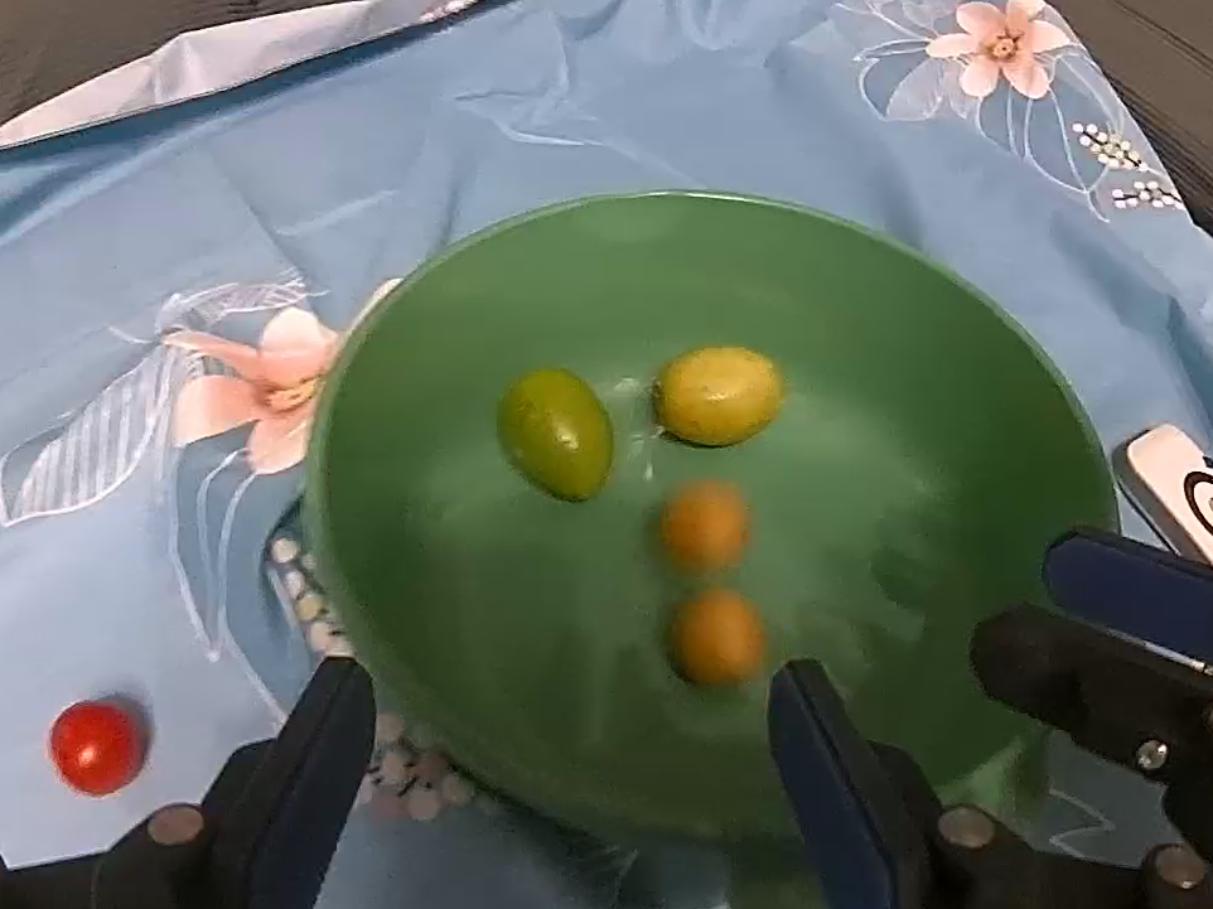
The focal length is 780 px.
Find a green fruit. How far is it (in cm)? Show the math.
Location: (555, 433)
Edges: (518, 379), (598, 493)
Apparent size = sqrt((598 - 518)^2 + (493 - 379)^2) = 139 px
Physical size ≈ 4.5 cm
Distance from the camera = focal length * physical size / apparent size = 780 * 4.5 / 139 = 25.3 cm
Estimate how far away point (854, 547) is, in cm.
24.7
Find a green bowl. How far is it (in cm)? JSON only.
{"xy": [378, 462], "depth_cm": 20.4}
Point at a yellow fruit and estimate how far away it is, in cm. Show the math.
Location: (719, 395)
Edges: (652, 396), (784, 396)
Apparent size = 784 - 652 = 132 px
Physical size ≈ 4.6 cm
Distance from the camera = focal length * physical size / apparent size = 780 * 4.6 / 132 = 27.2 cm
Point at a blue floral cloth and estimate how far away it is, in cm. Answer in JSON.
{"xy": [76, 285], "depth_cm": 33.5}
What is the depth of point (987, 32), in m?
0.462
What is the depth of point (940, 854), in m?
0.069
